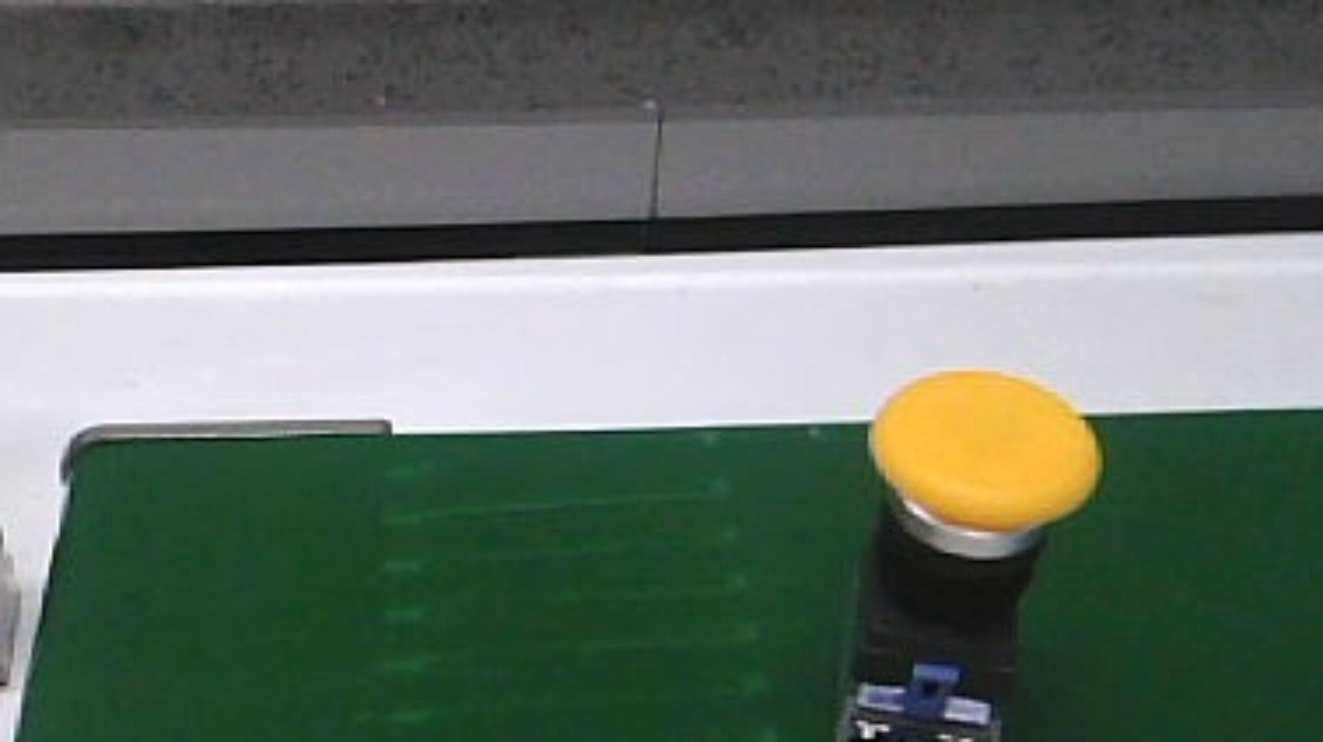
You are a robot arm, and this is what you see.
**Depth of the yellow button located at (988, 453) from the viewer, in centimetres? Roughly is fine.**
31 cm.

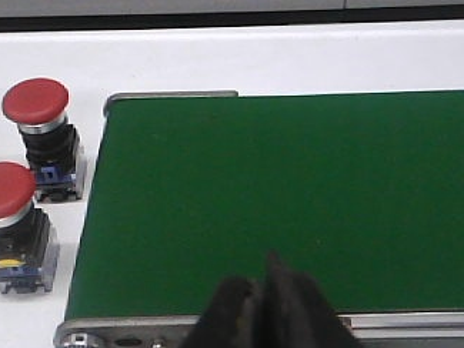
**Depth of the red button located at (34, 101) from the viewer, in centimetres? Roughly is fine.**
41 cm.

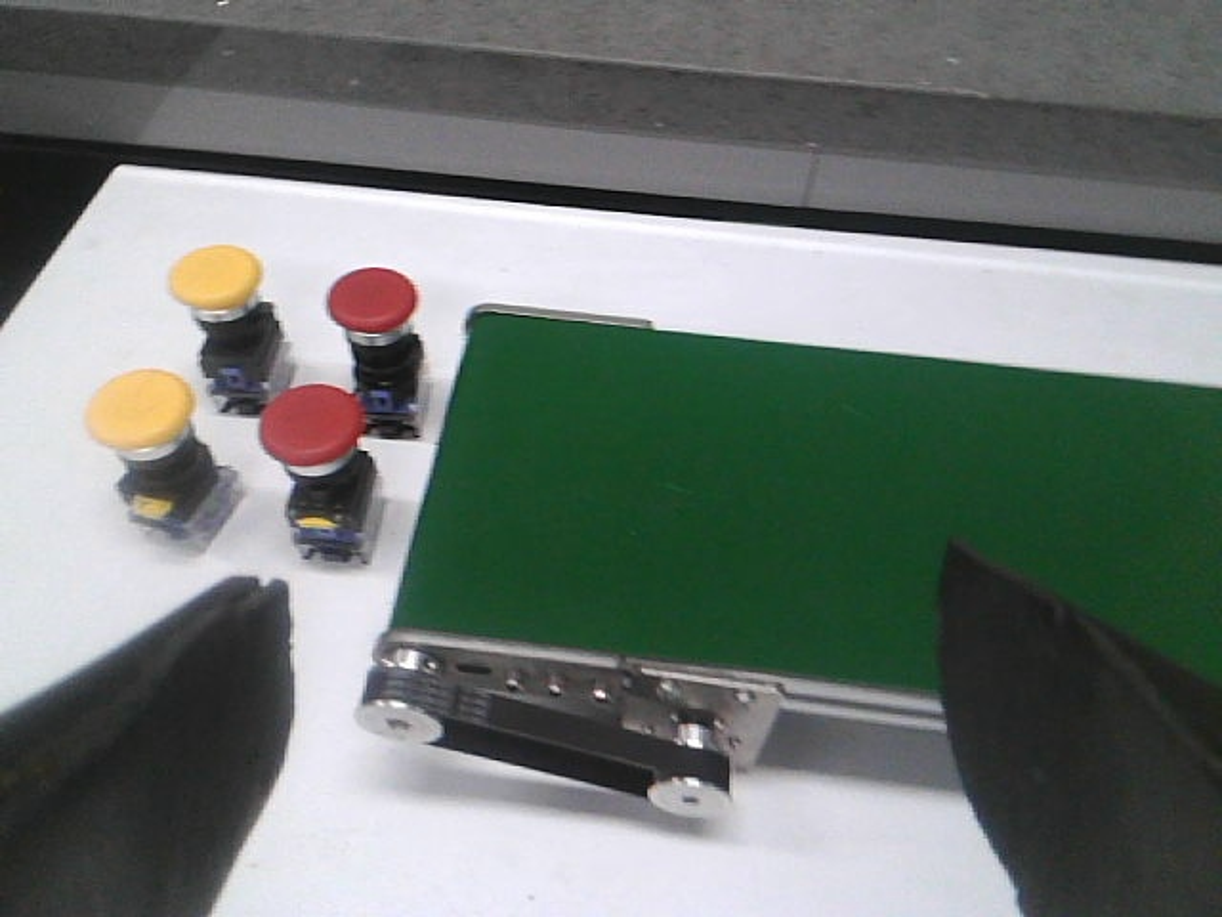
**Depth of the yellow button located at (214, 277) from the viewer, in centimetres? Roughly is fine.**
40 cm.

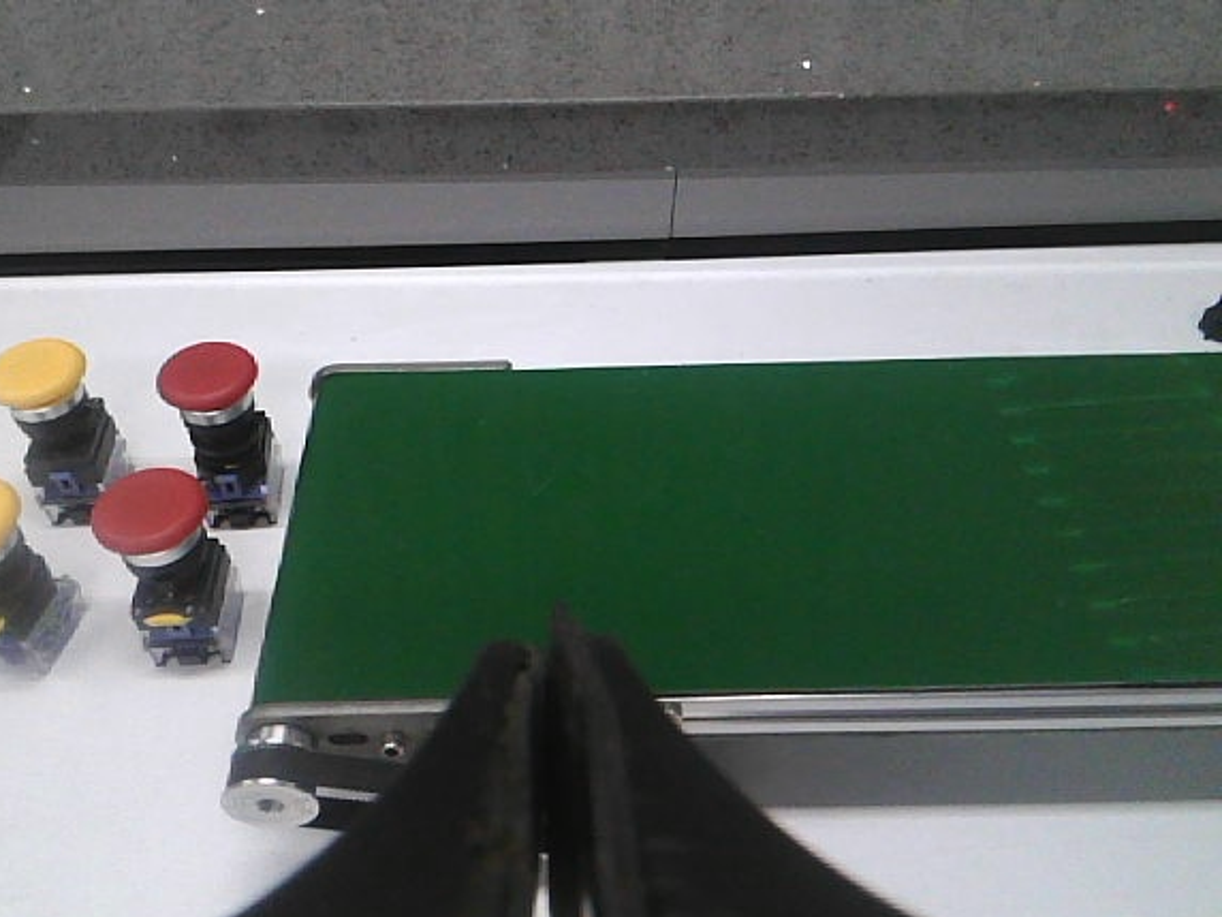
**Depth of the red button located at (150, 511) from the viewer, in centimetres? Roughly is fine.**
36 cm.

